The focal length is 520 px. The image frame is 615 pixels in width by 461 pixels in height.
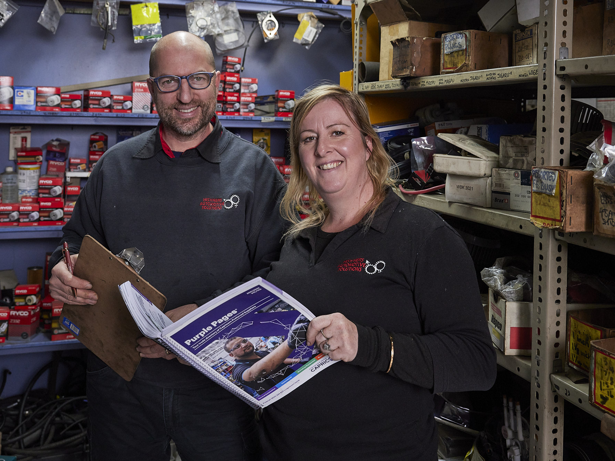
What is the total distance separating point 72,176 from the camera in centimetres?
320

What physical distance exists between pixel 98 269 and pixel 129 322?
8.0 inches

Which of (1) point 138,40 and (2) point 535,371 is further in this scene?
(1) point 138,40

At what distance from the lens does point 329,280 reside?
4.29ft

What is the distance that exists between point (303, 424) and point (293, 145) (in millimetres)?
791

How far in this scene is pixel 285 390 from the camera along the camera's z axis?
1.21 metres

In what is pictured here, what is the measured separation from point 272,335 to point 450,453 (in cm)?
134

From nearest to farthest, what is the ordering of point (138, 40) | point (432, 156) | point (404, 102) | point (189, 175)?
point (189, 175), point (432, 156), point (404, 102), point (138, 40)

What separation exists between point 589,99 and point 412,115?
0.88 meters

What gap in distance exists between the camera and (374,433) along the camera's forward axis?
48.0 inches

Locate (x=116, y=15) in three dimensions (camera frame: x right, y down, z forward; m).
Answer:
(-1.16, -1.31, 3.15)

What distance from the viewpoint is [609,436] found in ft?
3.99

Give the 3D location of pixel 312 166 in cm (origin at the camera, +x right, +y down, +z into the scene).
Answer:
(1, -17, 140)

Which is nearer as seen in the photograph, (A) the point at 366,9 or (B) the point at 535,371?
(B) the point at 535,371

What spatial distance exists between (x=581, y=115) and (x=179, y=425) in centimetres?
188

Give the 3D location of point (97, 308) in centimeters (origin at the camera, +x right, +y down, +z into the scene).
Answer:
(-65, 24, 160)

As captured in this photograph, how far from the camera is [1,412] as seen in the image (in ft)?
10.3

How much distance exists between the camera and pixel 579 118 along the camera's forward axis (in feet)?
6.73

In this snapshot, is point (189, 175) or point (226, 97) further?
point (226, 97)

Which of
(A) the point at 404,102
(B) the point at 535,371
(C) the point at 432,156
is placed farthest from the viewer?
(A) the point at 404,102

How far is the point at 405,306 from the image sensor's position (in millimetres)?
1247

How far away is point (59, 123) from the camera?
3080 mm

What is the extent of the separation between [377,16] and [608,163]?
4.45ft
